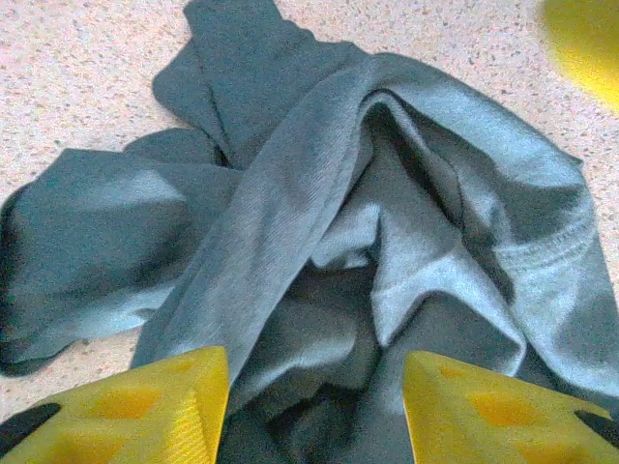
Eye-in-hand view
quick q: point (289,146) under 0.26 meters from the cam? Yes
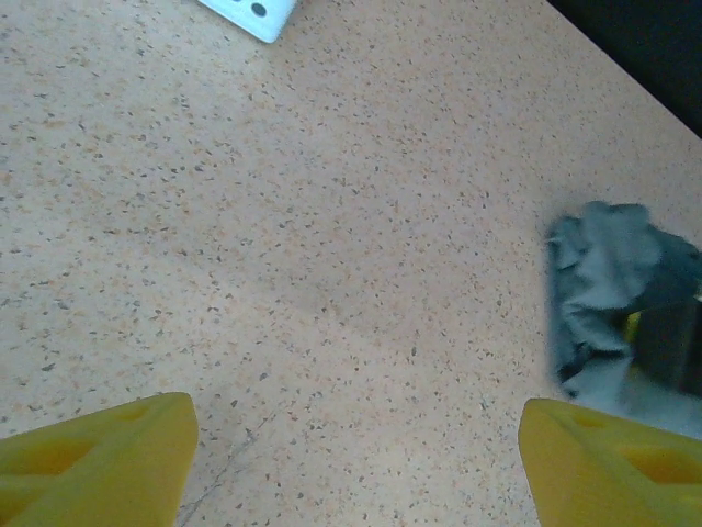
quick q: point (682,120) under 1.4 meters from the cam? Yes
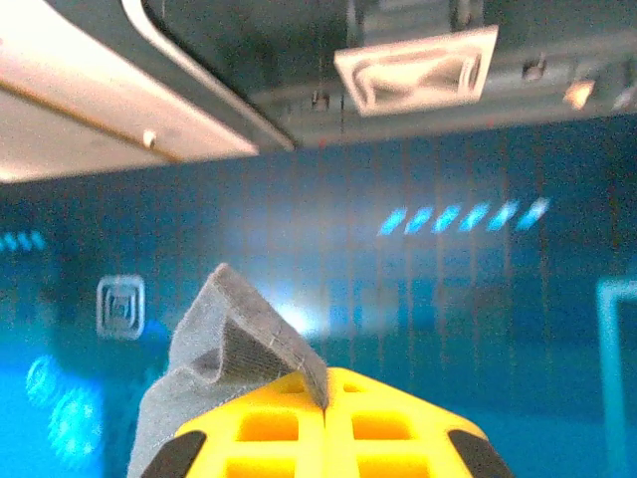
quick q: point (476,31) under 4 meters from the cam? Yes
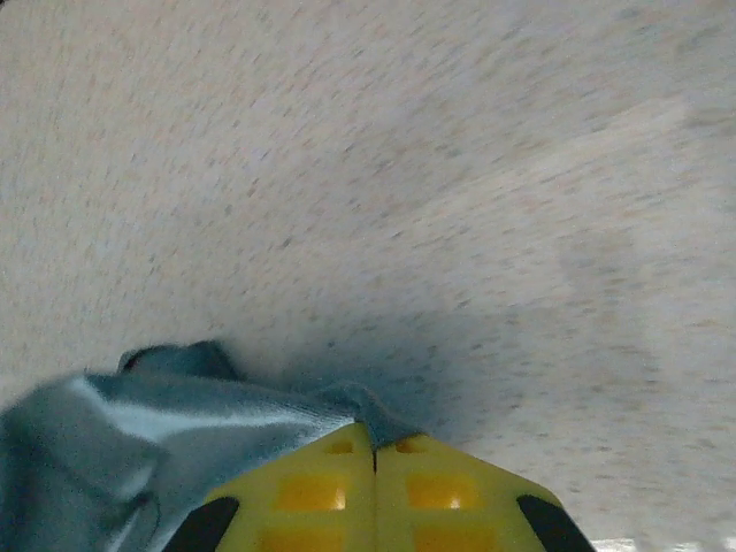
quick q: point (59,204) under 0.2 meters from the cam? No
